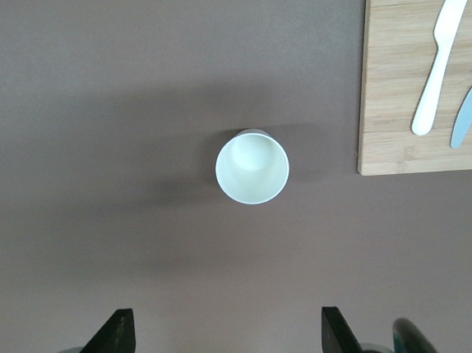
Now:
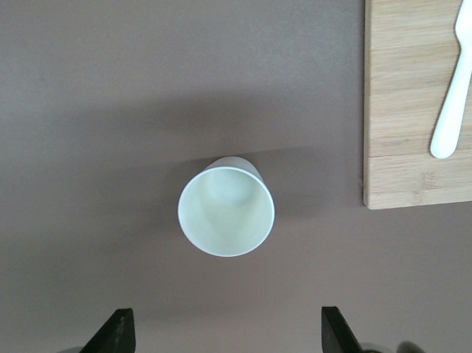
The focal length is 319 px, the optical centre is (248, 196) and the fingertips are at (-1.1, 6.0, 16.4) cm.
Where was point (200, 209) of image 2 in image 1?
[229, 169]
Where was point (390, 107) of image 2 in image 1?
[381, 93]
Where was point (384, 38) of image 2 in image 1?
[379, 38]
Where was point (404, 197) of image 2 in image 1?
[390, 166]
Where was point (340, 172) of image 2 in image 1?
[340, 145]
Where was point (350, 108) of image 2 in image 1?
[350, 93]
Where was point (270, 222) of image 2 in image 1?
[285, 179]
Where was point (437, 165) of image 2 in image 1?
[416, 141]
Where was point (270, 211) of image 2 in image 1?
[285, 170]
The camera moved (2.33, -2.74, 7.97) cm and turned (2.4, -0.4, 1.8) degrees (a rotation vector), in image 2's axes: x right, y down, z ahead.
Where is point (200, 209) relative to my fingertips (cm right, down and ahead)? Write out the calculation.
Same point in image 1: (229, 169)
Lens distortion: small
Without the rotation = (229, 169) rotated by (-2.4, 0.4, -1.8) degrees = (231, 183)
Parallax in x = 231 − 200 = 31 px
Pixels from centre = 231 − 248 = -17 px
Depth = (focal length × move right − pixels from centre × move ahead) / parallax = (319 × 2.33 − (-17) × 7.97) / 31 = (743.27 − (-135.49)) / 31 = 878.76 / 31 = 28.3 cm
Right of the camera = (x − centre x) × depth / focal length = (200 − 248) × 28.3 / 319 = -4.3 cm
Down from the camera = (y − centre y) × depth / focal length = (209 − 196) × 28.3 / 319 = 1.2 cm
From the fingertips = (right, down, depth) − fingertips = (-4.3, 1.2, 28.3) − (-1.1, 6.0, 16.4) = (-3.2, -4.8, 11.9) cm
Between the fingers? no
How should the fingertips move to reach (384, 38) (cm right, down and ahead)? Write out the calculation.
Same point in image 1: (379, 38)
Lens distortion: small, but the point shifts too little to triangulate reliably
Estimated depth ≈ 26.7 cm
Right of the camera ≈ 11.5 cm
Down from the camera ≈ -13.4 cm
From the fingertips = (right, down, depth) − fingertips = (11.5, -13.4, 26.7) − (-1.1, 6.0, 16.4) = (12.6, -19.4, 10.3) cm
Between the fingers? no
